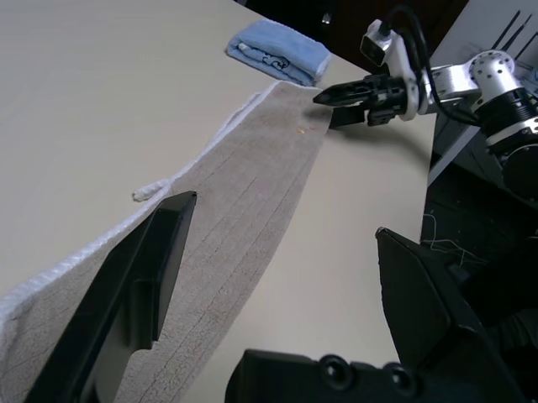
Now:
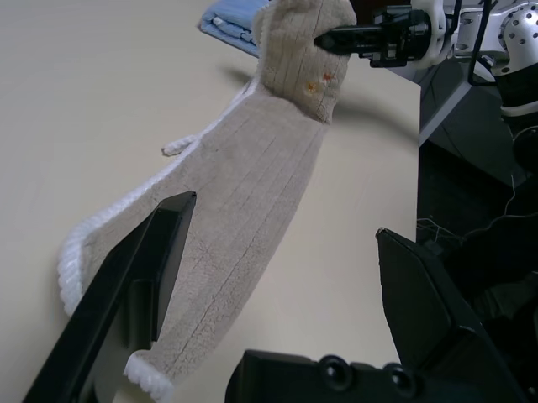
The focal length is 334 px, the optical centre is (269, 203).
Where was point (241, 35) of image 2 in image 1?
[263, 59]
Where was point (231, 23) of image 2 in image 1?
[255, 48]
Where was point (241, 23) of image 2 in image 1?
[264, 48]
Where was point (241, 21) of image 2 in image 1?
[264, 46]
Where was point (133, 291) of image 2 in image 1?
on the gripper
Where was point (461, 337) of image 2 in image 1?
on the gripper
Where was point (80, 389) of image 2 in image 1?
on the gripper
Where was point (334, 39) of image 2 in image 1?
moved
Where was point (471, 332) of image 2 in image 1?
on the gripper
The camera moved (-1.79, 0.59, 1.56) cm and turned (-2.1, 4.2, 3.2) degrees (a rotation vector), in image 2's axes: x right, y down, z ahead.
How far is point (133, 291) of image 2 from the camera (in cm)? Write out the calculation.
Same point in image 1: it moves with the camera, so can't triangulate
Depth: about 7.6 cm
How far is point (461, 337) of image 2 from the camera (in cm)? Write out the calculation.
Same point in image 1: it moves with the camera, so can't triangulate
Depth: about 7.8 cm
